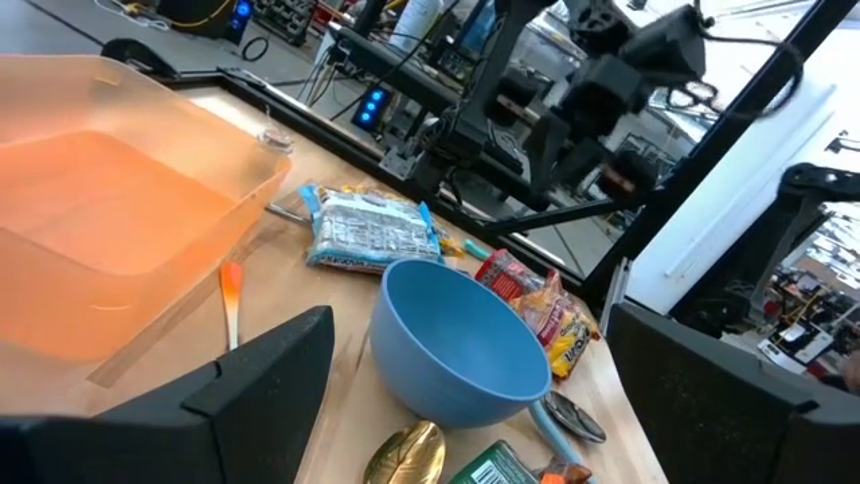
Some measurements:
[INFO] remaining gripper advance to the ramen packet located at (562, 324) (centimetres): 34
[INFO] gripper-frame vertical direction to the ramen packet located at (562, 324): down
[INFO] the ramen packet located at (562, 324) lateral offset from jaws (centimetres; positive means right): +14
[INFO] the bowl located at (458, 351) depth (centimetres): 40
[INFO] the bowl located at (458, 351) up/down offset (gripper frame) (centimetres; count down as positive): +17
